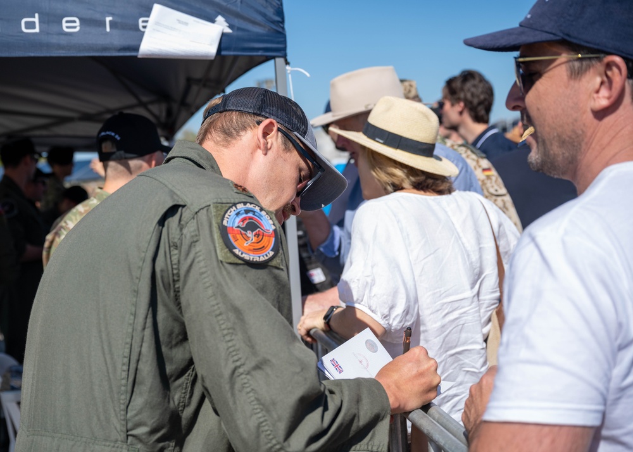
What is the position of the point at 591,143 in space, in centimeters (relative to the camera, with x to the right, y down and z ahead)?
(58, -17, 113)

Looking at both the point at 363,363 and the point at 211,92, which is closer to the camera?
the point at 363,363

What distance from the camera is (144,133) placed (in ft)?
11.3

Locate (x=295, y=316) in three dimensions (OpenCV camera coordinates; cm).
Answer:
(-12, 50, 297)

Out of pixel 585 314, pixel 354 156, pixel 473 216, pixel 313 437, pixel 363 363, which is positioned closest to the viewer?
pixel 585 314

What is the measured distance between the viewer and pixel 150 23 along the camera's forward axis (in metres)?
2.60

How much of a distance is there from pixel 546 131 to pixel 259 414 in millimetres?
869

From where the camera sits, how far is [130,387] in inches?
47.7

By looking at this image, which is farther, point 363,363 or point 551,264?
point 363,363

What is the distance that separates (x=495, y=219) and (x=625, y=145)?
1.27 m

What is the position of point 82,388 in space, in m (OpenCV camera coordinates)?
(-0.54, 0.38, 1.26)

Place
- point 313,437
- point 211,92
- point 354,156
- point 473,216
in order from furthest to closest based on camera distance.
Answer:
point 211,92 → point 354,156 → point 473,216 → point 313,437

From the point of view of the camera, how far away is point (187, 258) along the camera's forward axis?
1201mm

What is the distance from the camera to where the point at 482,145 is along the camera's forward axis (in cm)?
496

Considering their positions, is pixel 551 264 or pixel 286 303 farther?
pixel 286 303

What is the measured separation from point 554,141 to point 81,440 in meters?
1.27

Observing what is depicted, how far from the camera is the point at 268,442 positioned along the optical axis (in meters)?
1.13

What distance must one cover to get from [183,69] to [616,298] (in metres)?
4.77

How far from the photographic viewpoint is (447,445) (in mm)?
1301

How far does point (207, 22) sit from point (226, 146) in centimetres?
135

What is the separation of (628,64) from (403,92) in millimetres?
3458

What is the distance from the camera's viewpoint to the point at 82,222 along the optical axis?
4.57ft

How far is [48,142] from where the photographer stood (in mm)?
7699
